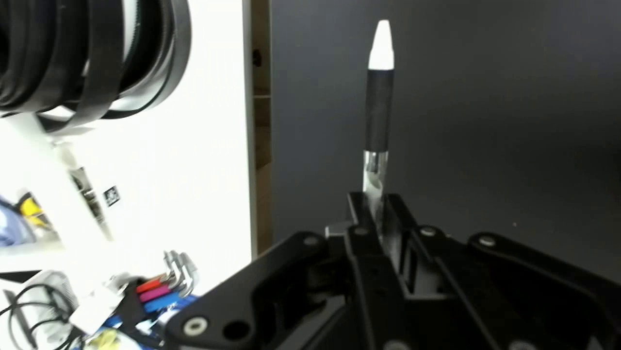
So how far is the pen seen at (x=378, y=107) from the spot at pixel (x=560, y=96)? about 18.6 centimetres
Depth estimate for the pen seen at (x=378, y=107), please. about 15.2 centimetres
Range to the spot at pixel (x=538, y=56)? about 25.0 centimetres
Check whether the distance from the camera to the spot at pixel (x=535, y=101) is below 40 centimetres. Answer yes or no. yes
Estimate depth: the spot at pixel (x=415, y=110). about 28.8 centimetres
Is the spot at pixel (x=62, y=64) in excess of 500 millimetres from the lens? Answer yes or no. no
